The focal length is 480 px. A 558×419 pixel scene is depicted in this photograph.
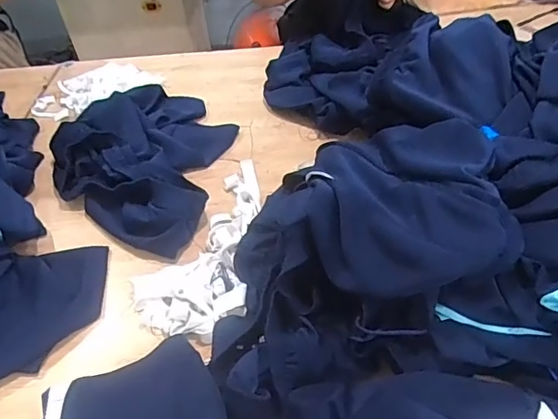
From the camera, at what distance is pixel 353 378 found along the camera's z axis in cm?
52.3

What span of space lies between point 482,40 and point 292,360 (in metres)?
0.479

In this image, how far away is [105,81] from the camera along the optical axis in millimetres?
1029

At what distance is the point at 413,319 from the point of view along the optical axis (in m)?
0.499

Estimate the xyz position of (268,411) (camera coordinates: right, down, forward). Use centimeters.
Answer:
(-1.1, 21.0, 50.1)

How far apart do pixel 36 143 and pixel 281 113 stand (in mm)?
471

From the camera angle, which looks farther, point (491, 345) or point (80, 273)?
point (80, 273)

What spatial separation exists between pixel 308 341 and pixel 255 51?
80.5cm

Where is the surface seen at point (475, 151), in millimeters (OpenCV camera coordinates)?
(208, -61, 509)

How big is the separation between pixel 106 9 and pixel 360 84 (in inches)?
60.31

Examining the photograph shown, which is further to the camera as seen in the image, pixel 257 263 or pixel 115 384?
pixel 257 263

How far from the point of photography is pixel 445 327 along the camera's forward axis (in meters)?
0.486

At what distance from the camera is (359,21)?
3.302 feet

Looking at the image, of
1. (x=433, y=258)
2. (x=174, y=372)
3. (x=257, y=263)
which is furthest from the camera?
(x=257, y=263)

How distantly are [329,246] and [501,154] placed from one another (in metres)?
0.226

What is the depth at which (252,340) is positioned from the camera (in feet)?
1.948

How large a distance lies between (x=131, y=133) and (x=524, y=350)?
67.3 centimetres

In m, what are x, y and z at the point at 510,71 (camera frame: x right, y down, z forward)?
(0.295, -0.175, 0.614)

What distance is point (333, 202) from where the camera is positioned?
54.7cm

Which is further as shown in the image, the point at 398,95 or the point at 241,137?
the point at 241,137

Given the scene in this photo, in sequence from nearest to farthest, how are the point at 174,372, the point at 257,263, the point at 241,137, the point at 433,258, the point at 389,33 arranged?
the point at 433,258, the point at 174,372, the point at 257,263, the point at 241,137, the point at 389,33

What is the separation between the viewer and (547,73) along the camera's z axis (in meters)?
0.587

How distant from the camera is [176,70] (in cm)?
108.2
